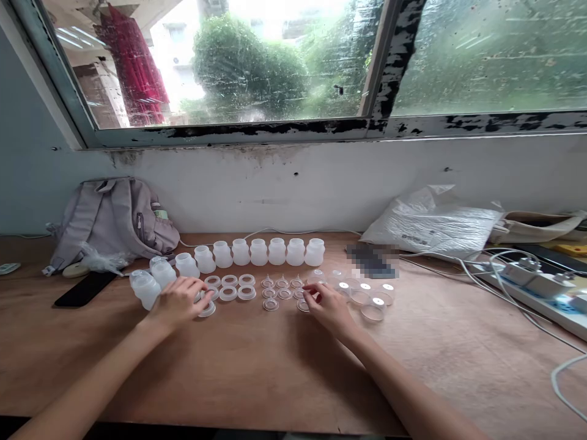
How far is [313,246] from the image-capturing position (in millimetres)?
546

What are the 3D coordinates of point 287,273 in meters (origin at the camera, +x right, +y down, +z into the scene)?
(-0.019, 0.196, 0.539)

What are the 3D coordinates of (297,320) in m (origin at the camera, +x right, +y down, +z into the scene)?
(0.005, 0.276, 0.411)

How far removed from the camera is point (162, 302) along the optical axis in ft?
0.969

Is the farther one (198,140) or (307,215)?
(307,215)

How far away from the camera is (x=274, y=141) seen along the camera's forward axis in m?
0.622

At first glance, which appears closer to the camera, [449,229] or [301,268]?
[301,268]

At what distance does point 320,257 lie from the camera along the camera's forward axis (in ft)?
1.881

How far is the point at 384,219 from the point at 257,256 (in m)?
0.452

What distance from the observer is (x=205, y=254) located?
482 mm

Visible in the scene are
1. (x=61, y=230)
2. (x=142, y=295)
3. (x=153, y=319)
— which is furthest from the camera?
(x=61, y=230)

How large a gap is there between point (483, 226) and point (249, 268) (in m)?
0.679

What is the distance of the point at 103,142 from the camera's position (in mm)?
524

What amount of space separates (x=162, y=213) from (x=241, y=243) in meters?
0.343

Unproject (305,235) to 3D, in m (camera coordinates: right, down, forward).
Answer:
(0.041, 0.081, 0.782)

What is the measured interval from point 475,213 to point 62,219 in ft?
4.331

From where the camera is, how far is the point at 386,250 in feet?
2.223

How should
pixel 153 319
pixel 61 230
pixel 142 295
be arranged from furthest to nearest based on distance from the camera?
pixel 61 230 > pixel 142 295 > pixel 153 319

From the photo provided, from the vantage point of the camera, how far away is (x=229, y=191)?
654mm

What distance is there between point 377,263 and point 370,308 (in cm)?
19.9

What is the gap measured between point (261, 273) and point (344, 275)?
0.711 feet

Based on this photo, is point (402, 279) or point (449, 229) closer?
point (402, 279)

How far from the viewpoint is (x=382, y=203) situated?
756 mm
